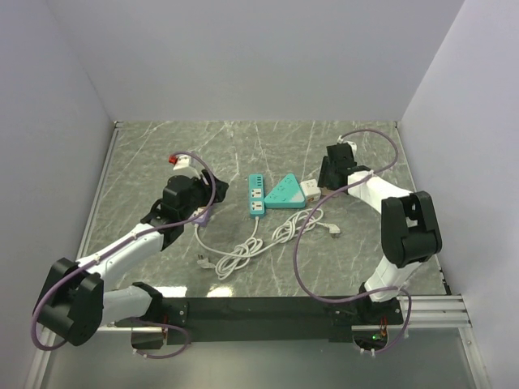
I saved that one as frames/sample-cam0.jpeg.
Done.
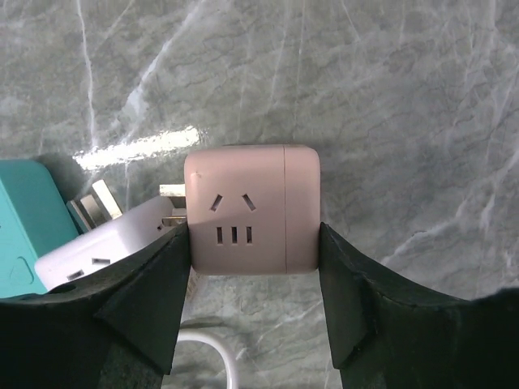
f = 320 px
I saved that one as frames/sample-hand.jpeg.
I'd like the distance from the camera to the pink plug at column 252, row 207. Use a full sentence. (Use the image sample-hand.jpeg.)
The camera sees the pink plug at column 252, row 207 at a depth of 134 millimetres.
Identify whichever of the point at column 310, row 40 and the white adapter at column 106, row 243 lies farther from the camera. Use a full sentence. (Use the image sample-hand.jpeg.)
Between the point at column 310, row 40 and the white adapter at column 106, row 243, the object deeper in the scene is the point at column 310, row 40.
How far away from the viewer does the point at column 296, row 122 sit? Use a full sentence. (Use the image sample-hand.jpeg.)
The point at column 296, row 122 is at a depth of 183 millimetres.
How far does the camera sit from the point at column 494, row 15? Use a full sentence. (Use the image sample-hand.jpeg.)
Seen from the camera, the point at column 494, row 15 lies at a depth of 170 millimetres.
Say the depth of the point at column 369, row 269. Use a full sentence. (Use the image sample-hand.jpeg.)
The depth at the point at column 369, row 269 is 92 millimetres.
